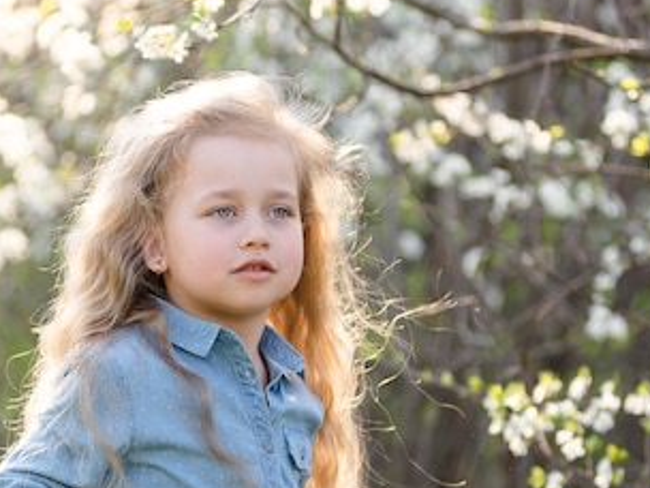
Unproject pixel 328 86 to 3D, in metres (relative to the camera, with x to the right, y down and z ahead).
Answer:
(0.01, -0.46, 11.81)

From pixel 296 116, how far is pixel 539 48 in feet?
19.5

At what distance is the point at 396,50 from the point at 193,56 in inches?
90.7

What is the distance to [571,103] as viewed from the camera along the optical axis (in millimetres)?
12477

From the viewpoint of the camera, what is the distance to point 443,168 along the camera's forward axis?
10.6 m

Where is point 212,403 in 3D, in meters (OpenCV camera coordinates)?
(-0.15, 0.21, 5.25)

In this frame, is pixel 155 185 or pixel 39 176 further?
pixel 39 176

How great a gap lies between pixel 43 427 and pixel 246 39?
6.73m

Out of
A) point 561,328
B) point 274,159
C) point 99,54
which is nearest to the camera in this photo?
point 274,159

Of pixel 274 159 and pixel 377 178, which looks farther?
pixel 377 178

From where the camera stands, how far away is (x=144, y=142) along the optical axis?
557 cm

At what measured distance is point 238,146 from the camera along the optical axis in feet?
18.0

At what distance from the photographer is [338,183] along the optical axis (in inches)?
236

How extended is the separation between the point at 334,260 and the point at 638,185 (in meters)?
6.05

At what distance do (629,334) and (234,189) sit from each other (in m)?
5.64

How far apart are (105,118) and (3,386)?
1233 millimetres

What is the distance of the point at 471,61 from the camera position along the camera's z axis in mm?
12231

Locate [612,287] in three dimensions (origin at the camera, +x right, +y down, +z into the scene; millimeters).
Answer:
(740, 113, 10475)

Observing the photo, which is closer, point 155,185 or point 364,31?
point 155,185

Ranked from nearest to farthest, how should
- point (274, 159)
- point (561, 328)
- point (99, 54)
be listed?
point (274, 159)
point (99, 54)
point (561, 328)

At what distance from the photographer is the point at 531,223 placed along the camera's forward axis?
10490mm

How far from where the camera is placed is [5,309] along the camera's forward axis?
13.1 metres

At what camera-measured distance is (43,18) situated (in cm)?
866
